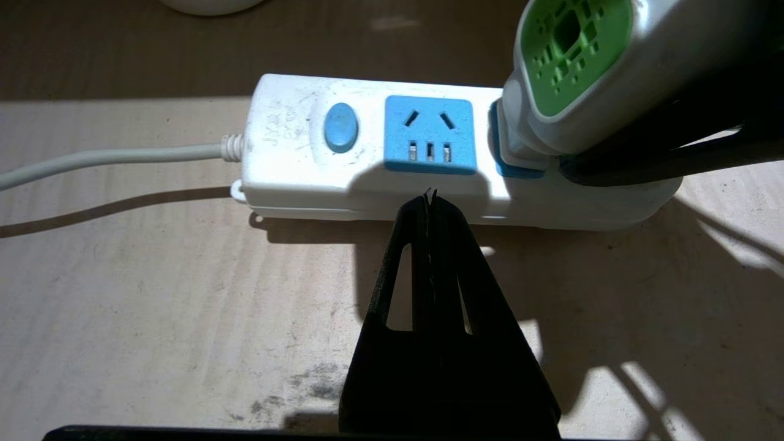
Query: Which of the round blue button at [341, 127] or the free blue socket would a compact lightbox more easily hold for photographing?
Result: the round blue button
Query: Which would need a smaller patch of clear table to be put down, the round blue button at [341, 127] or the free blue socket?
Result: the round blue button
